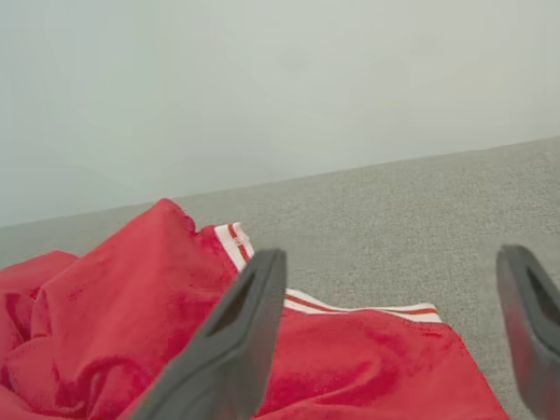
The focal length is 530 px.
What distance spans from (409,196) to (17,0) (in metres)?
0.532

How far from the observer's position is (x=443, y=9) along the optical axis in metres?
0.592

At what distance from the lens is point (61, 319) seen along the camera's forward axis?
0.273 metres

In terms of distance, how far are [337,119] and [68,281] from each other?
1.439 ft

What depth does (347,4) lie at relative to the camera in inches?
24.13

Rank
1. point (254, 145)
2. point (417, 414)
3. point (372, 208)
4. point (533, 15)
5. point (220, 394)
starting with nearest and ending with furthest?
1. point (220, 394)
2. point (417, 414)
3. point (372, 208)
4. point (533, 15)
5. point (254, 145)

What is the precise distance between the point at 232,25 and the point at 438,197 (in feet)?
1.219

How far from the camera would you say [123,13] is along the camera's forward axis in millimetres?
669

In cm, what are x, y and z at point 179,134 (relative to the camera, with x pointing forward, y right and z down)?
(71.5, -12.0, -9.4)

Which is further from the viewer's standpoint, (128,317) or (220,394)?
(128,317)

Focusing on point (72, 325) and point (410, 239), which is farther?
point (410, 239)

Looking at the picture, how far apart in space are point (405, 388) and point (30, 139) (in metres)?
0.666

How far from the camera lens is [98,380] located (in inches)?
9.72

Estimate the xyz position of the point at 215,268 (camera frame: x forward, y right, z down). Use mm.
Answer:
(322, -36, 34)

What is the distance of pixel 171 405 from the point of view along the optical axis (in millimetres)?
76

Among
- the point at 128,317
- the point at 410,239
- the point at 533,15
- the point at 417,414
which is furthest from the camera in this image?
the point at 533,15

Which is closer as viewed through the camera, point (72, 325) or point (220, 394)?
point (220, 394)

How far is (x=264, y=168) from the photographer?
2.337 feet

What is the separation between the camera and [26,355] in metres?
0.271

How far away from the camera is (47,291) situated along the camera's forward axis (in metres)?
0.288

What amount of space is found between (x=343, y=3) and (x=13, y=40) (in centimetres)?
38.7

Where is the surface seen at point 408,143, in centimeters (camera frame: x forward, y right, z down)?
(65.9, 16.1, -8.6)

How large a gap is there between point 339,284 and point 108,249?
0.129 metres
